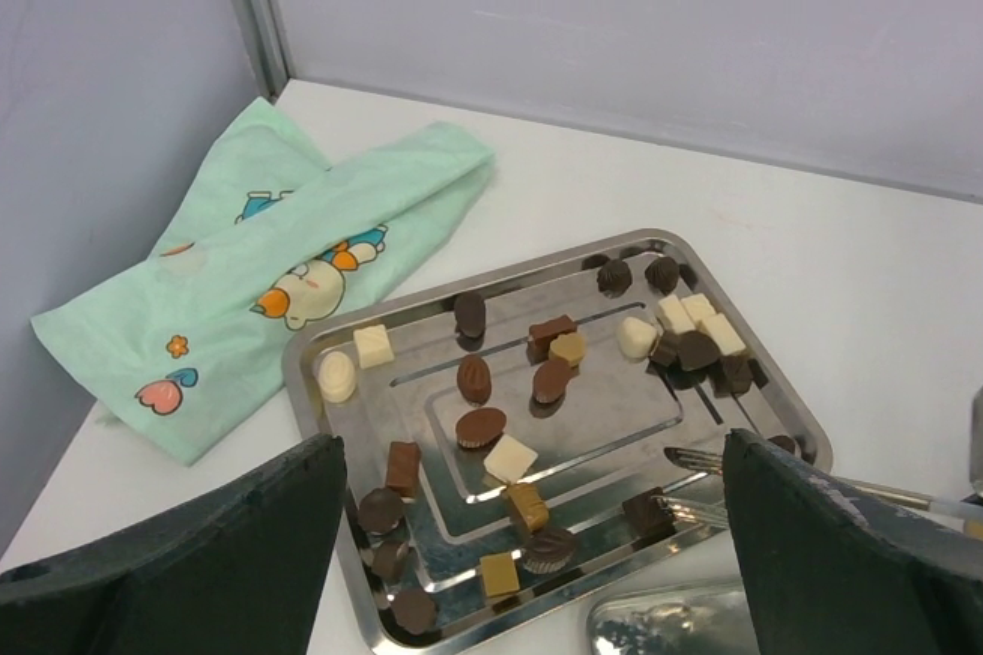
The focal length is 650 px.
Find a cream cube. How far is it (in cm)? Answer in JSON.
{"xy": [373, 346], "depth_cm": 47.6}
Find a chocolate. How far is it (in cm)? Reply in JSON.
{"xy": [475, 371], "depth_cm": 47.6}
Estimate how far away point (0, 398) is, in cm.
41.3
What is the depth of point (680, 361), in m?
0.495
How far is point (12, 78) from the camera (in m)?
0.382
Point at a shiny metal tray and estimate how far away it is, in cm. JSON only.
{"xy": [635, 409], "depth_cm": 48.5}
